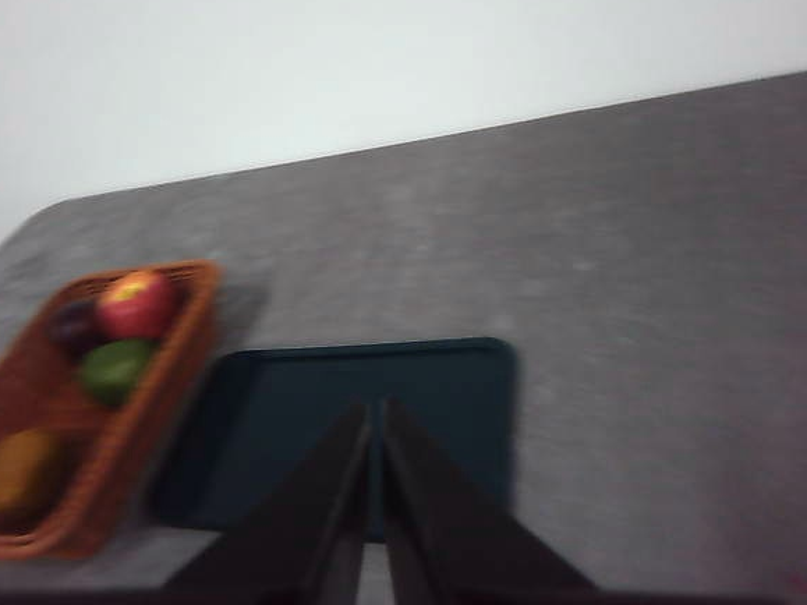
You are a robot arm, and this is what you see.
**Question:** Is the plate @ (445,397) located at the right of the gripper, in this picture?
**Answer:** yes

**Question:** How far should the hand move laterally to line up with the yellow-brown fruit @ (20,469)? Round it.
**Answer:** left: 0.26 m

**Question:** Camera distance of the yellow-brown fruit @ (20,469)? Round it.
**Answer:** 0.46 m

**Question:** Should the gripper go up or down in the onboard camera view so it's aimed squarely at the yellow-brown fruit @ (20,469)?
**Answer:** down

